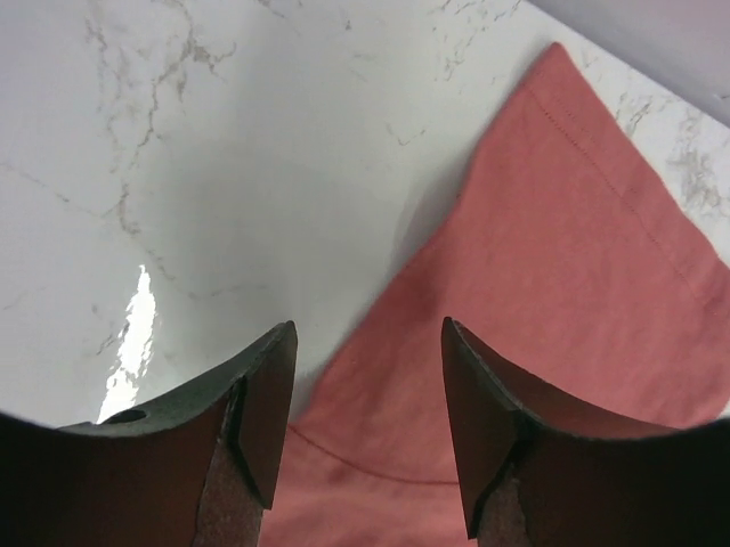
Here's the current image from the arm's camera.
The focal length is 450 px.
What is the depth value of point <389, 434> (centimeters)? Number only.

17.5

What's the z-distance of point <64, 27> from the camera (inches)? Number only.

4.8

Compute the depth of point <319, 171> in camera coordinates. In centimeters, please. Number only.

15.0

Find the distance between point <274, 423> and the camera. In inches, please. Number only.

4.6

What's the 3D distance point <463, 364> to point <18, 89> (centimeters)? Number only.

14.1

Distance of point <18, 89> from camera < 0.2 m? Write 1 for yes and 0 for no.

1

